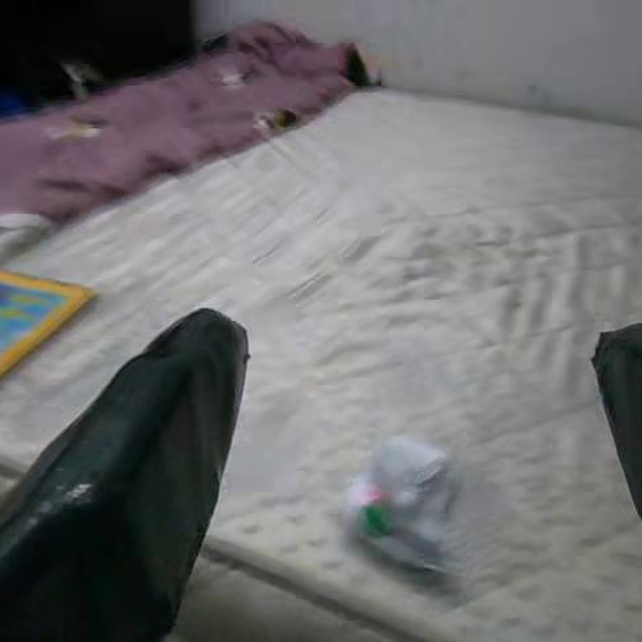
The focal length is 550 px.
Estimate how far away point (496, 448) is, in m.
0.399
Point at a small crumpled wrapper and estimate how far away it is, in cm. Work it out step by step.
Pixel: (400, 502)
Opposite edges: (392, 558), (408, 437)
Size in pixels = sqrt((408 - 392)**2 + (558 - 437)**2) = 122 px
Actual size ~ 8.2 cm
Depth = focal length * actual size / size in pixels = 550 * 8.2 / 122 = 37.0 cm
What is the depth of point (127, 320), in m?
0.508
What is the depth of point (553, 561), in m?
0.326
